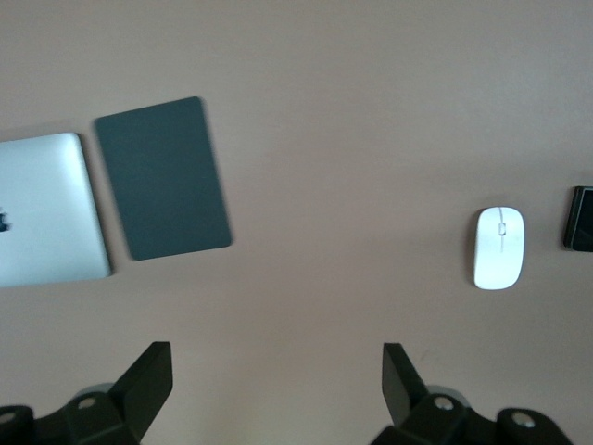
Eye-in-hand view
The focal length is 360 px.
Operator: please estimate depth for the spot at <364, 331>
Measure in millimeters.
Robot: Approximately 521 mm.
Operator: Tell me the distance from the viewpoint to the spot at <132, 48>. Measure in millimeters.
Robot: Looks like 466 mm.
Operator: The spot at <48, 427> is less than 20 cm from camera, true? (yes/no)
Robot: yes
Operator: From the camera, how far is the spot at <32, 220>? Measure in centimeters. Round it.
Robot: About 52 cm from the camera.
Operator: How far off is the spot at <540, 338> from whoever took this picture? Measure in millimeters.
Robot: I'd estimate 501 mm.
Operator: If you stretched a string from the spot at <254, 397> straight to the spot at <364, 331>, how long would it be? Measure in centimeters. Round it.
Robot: That's roughly 21 cm.
